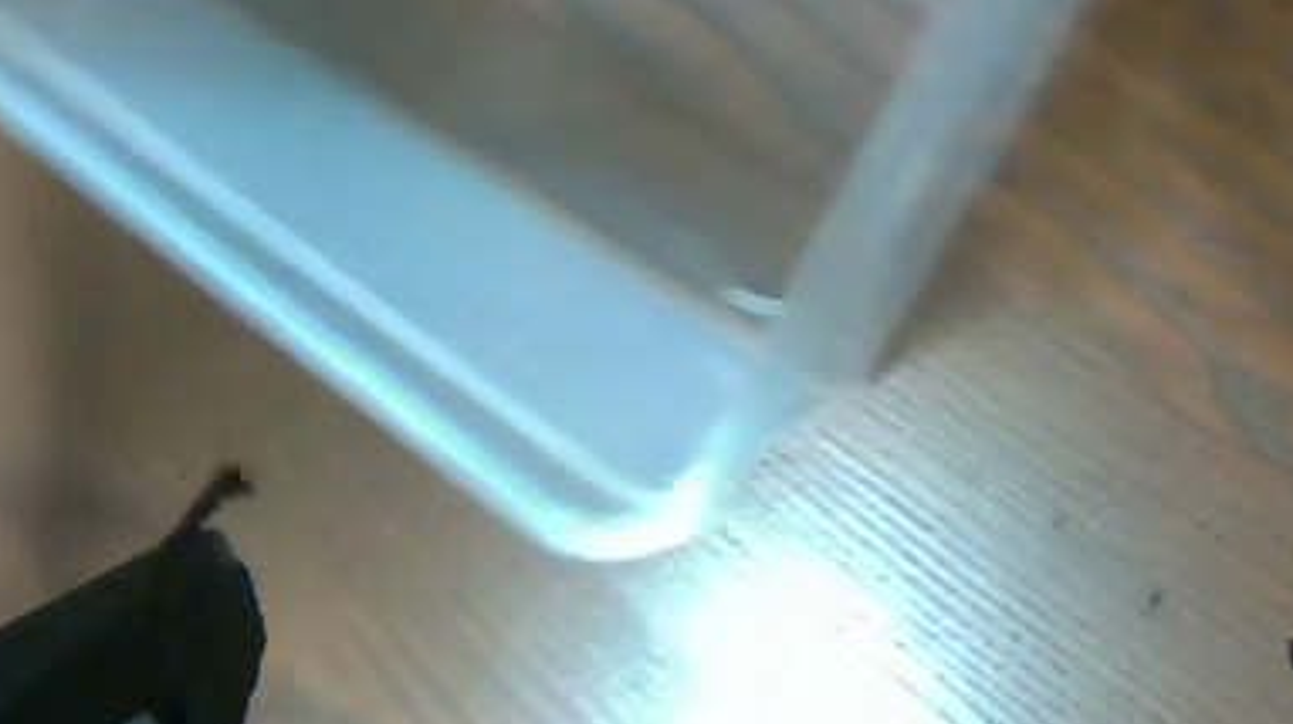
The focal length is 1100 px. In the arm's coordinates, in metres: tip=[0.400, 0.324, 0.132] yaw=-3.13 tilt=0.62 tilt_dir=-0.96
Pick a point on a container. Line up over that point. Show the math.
Container: at (380, 296)
Spot straight below the gripper: (1033, 438)
Gap right in the picture ≈ -0.099 m
Gap up in the picture ≈ 0.027 m
Picture right, in the arm's axes = (cos(yaw), sin(yaw)) = (cos(-3.13), sin(-3.13)) = (-1.000, -0.012)
Picture up, in the arm's axes = (-sin(yaw), cos(yaw)) = (0.012, -1.000)
Move = gap right * picture right + gap up * picture up = -0.099 * (-1.000, -0.012) + 0.027 * (0.012, -1.000) = (0.099, -0.026) m
New position = tip + move = (0.400, 0.324) + (0.099, -0.026) = (0.499, 0.298) m
Length of the move = sqrt(0.099^2 + (-0.026)^2) = 0.102 m
Lined up before the move (within 0.02 m)? 0.102 >= 0.02, so no
